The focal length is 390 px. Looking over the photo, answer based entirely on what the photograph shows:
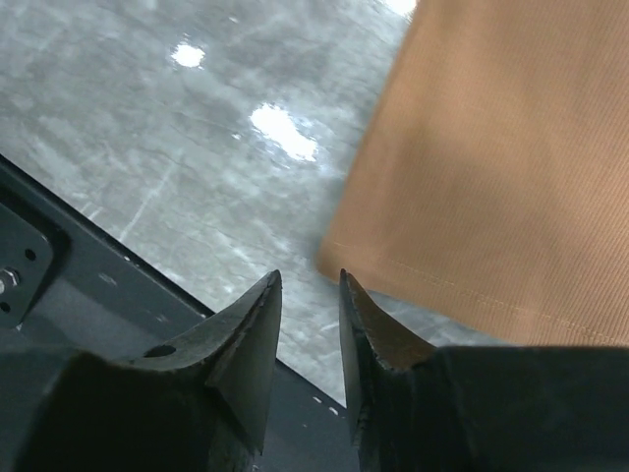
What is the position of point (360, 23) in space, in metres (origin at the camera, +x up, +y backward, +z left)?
(0.077, -0.140, -0.014)

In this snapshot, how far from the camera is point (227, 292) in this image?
19.0 centimetres

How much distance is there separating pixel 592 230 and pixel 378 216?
0.278 ft

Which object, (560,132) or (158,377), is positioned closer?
(158,377)

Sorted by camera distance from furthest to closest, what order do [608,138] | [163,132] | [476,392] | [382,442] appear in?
[163,132], [608,138], [382,442], [476,392]

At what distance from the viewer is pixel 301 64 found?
14.9 centimetres

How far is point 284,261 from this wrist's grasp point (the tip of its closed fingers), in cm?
3.3

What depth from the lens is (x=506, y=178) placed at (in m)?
0.15

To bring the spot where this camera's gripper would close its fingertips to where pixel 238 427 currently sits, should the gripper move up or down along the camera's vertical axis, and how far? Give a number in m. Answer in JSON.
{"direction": "down", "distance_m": 0.025}

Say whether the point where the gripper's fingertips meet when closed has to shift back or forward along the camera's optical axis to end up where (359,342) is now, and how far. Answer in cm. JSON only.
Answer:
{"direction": "back", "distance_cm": 6.5}

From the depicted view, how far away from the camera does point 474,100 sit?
143mm

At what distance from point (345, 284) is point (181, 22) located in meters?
0.12

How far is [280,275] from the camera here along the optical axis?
7.16 inches

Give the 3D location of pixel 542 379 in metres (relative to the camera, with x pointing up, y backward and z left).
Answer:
(-0.012, -0.032, -0.018)

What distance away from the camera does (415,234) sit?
0.541 ft

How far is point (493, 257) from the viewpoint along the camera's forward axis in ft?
0.53

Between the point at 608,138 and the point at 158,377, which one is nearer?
the point at 158,377

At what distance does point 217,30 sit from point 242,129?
0.125 feet

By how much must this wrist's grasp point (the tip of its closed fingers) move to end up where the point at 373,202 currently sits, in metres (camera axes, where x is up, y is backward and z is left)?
(0.032, -0.013, -0.027)

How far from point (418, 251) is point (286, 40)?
100mm

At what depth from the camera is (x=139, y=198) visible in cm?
18.0

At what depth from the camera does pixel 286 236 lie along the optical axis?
17.5cm

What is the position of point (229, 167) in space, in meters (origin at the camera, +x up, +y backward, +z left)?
(0.029, -0.168, 0.040)

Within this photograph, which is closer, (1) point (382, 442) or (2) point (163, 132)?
(1) point (382, 442)

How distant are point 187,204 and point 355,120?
0.09 m

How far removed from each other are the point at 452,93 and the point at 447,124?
11mm

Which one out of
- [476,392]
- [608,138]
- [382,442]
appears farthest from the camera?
[608,138]
